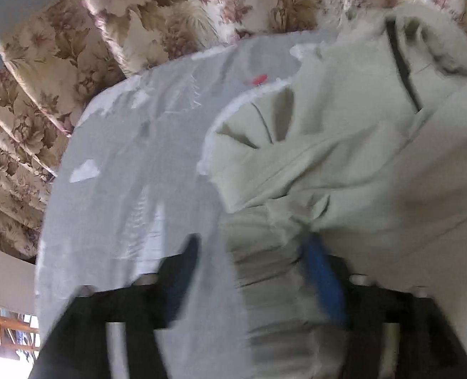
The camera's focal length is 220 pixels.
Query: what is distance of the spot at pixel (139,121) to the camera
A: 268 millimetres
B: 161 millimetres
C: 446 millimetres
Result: A: 268 millimetres
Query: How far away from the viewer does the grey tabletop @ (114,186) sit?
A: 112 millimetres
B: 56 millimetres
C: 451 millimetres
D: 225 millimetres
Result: D: 225 millimetres
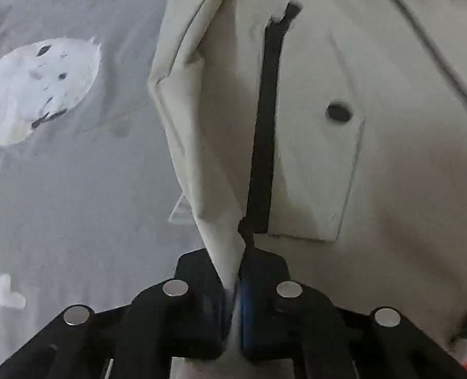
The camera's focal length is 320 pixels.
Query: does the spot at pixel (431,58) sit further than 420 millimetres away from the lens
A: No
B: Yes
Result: A: No
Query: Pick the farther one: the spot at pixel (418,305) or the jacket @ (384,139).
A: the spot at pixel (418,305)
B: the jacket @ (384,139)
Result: B: the jacket @ (384,139)
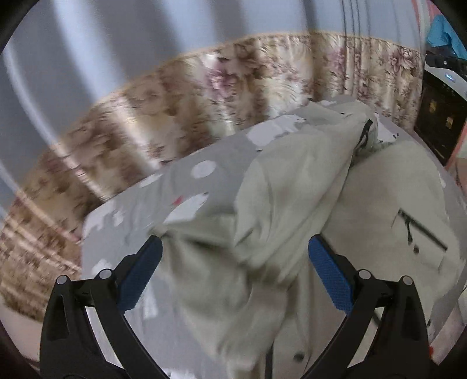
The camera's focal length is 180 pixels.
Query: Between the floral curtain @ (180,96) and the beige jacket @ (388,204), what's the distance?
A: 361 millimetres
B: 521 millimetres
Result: B: 521 millimetres
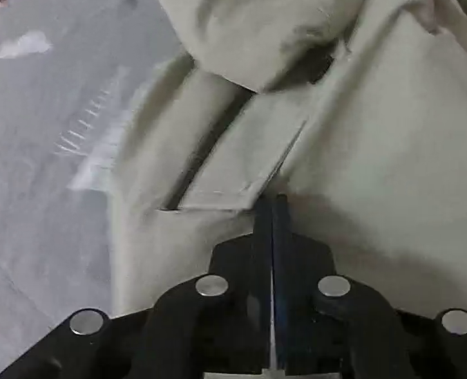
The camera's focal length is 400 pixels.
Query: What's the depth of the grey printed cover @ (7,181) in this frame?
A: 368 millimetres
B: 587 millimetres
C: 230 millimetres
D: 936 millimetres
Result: C: 230 millimetres
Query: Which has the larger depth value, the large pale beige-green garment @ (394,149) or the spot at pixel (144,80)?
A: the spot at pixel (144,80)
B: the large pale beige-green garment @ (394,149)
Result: A: the spot at pixel (144,80)
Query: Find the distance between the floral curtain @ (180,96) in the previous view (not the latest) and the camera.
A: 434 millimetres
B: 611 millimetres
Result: A: 434 millimetres
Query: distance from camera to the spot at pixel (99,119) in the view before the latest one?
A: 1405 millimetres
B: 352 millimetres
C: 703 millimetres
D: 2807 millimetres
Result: B: 352 millimetres
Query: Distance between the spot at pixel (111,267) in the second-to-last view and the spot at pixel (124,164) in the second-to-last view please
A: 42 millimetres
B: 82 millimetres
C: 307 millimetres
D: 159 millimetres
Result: C: 307 millimetres
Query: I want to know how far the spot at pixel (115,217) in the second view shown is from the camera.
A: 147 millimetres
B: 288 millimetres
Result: A: 147 millimetres
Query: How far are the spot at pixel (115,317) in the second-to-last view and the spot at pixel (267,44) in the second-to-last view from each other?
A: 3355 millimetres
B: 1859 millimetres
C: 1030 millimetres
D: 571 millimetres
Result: D: 571 millimetres
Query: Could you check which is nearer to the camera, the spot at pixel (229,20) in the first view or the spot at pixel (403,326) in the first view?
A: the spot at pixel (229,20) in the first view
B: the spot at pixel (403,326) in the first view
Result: B: the spot at pixel (403,326) in the first view
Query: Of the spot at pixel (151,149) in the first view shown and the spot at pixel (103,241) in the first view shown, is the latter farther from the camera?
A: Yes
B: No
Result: B: No
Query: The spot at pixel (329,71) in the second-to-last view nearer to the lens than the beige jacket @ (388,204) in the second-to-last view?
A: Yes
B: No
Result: B: No
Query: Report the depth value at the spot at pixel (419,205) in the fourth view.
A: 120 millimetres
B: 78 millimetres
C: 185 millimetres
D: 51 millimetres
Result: A: 120 millimetres
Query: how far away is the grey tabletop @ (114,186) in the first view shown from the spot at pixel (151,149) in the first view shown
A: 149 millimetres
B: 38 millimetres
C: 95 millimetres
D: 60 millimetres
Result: D: 60 millimetres
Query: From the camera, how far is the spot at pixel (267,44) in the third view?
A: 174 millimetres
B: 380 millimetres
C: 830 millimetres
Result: B: 380 millimetres
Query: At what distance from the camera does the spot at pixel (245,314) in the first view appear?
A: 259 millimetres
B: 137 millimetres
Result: B: 137 millimetres
